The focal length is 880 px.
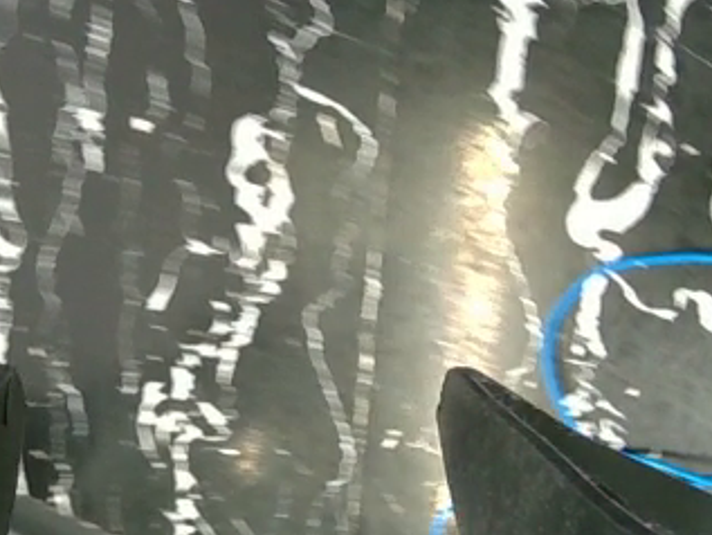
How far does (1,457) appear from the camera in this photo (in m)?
0.13

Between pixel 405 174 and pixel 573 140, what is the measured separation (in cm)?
5.8

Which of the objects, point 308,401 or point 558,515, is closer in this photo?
point 558,515

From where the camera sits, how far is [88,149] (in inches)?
14.97

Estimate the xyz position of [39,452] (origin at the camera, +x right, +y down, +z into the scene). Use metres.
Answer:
(-0.160, 0.094, 0.428)

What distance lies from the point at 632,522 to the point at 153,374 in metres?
0.32

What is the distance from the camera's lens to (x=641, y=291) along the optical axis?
0.907 feet

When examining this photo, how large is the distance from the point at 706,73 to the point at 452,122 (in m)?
0.08

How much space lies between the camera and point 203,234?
0.36 meters

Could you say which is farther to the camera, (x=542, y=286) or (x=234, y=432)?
(x=234, y=432)

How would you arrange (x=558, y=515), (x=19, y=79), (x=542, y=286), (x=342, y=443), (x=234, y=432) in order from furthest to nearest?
(x=19, y=79) → (x=234, y=432) → (x=342, y=443) → (x=542, y=286) → (x=558, y=515)

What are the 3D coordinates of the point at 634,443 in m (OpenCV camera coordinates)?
(0.085, 0.055, 0.284)

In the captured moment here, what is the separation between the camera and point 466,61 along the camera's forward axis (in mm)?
292

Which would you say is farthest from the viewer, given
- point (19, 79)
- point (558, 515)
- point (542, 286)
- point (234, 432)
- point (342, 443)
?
point (19, 79)

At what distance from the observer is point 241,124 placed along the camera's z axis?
13.32 inches

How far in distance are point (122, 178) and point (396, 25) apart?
141mm

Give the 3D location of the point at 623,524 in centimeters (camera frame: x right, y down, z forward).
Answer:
(2.5, 2.4, 8.6)

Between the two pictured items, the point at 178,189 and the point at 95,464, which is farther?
the point at 95,464

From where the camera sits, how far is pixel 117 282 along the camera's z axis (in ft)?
1.26

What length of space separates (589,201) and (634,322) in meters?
0.04

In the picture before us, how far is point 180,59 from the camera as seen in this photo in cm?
34.8

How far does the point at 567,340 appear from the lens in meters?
0.29

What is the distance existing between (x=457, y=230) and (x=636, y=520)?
0.22 metres
